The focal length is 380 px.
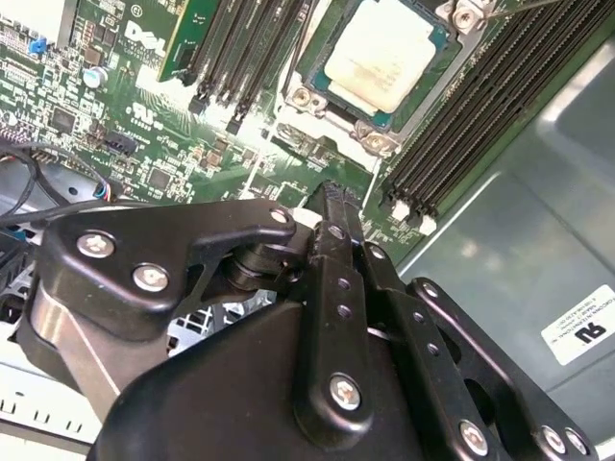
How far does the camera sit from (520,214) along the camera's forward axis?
0.187 meters

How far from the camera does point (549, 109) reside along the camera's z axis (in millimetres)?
200

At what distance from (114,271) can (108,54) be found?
16.9 centimetres

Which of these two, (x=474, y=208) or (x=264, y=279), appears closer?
(x=264, y=279)

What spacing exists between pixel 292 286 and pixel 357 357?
0.045 metres

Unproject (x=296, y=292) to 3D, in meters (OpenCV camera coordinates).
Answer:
(-0.002, 0.016, 0.098)

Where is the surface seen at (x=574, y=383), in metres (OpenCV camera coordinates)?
(0.092, 0.053, 0.130)

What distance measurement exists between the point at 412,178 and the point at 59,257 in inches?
7.51

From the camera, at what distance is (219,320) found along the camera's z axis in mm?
208

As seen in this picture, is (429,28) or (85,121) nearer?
(429,28)

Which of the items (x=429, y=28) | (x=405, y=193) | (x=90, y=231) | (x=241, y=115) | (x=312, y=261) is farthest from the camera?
(x=405, y=193)

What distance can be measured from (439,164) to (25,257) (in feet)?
0.757

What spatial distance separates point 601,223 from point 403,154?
3.95 inches

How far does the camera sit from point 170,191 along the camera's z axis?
0.233 metres

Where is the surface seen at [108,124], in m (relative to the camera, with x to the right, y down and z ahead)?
(-0.109, -0.058, 0.210)

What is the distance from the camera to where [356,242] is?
133 mm

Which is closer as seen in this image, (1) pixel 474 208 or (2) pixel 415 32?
(2) pixel 415 32

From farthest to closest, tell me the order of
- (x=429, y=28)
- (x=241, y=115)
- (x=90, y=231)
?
(x=241, y=115) → (x=429, y=28) → (x=90, y=231)

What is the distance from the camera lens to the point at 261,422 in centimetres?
5.7

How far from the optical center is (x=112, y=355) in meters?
0.063

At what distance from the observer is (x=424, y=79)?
7.61 inches

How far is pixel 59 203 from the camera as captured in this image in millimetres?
226

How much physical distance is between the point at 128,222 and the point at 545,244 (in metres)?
0.168
